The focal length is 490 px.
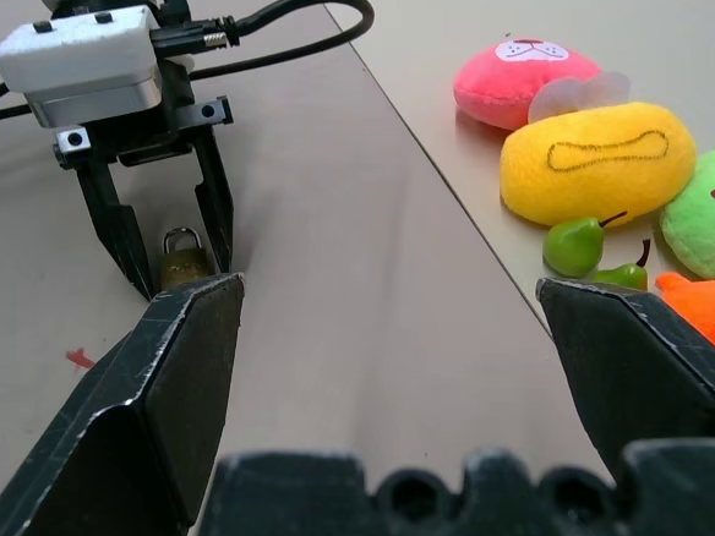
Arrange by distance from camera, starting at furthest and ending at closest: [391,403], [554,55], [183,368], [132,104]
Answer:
[554,55] → [391,403] → [132,104] → [183,368]

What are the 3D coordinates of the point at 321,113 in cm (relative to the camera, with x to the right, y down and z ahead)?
(-2.3, -10.1, 31.2)

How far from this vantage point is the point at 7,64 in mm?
144

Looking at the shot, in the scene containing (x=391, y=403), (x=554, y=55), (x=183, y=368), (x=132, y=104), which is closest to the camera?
(x=183, y=368)

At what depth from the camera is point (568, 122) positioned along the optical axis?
0.826 feet

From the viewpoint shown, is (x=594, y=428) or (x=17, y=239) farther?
(x=17, y=239)

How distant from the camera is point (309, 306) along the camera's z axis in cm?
23.4

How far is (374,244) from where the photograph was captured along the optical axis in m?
0.257

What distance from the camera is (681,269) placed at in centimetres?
25.2

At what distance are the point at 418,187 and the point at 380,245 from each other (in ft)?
0.160

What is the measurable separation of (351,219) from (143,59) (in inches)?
5.32

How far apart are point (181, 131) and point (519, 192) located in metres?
0.171

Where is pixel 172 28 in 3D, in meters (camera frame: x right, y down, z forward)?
(-0.070, -0.090, 0.179)

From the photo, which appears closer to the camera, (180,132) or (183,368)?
(183,368)

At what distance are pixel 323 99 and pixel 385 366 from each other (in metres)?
0.189

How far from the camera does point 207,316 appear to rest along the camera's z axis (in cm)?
8.0

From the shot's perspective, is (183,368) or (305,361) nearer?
(183,368)

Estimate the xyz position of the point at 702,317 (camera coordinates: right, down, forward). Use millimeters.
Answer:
(146, 21, 202)

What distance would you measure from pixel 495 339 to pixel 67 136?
20.8cm

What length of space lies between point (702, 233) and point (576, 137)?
0.254ft

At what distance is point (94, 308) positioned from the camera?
0.226 meters

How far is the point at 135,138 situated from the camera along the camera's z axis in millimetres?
205

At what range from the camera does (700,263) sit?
0.239 metres
